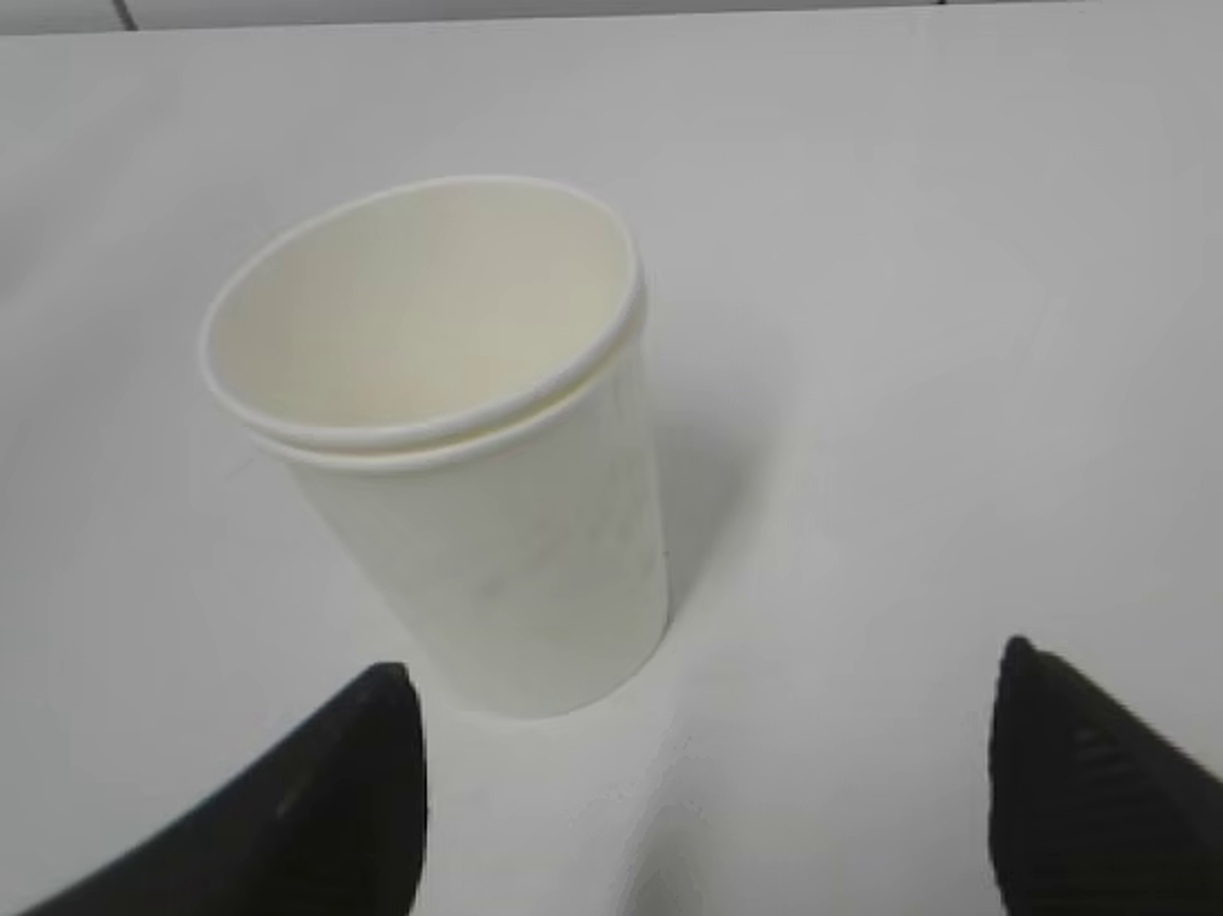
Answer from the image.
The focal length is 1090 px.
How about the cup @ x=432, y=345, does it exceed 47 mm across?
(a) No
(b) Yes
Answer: (b) Yes
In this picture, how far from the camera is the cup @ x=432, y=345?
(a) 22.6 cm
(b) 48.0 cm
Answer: (a) 22.6 cm
